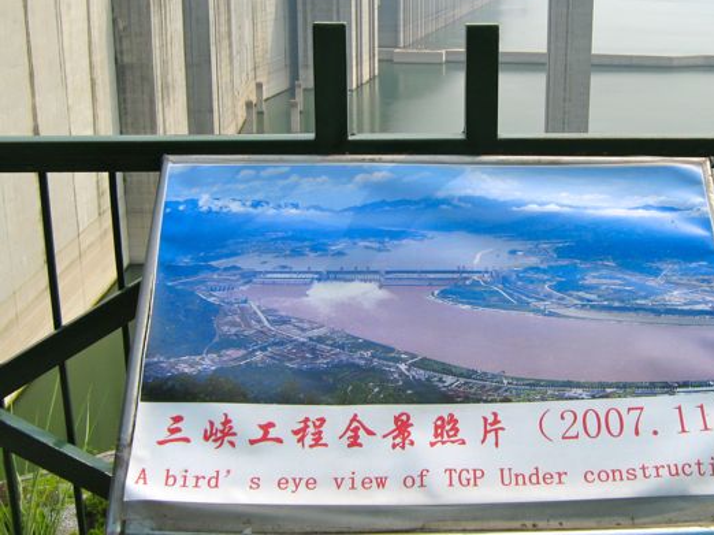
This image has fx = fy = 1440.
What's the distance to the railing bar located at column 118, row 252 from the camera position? 244.5 cm.
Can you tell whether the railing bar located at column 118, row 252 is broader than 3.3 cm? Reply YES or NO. NO.
